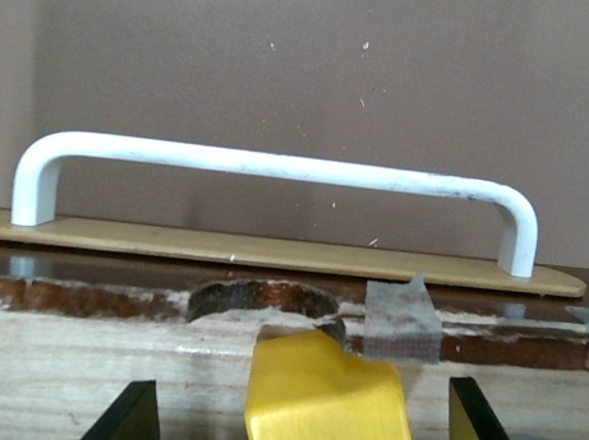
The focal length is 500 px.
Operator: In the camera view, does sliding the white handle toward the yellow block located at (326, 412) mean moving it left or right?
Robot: Right.
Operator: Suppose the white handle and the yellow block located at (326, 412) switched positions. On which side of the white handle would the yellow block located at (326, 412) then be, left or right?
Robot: Left.
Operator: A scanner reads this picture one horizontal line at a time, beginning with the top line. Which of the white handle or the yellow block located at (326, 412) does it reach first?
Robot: The white handle.
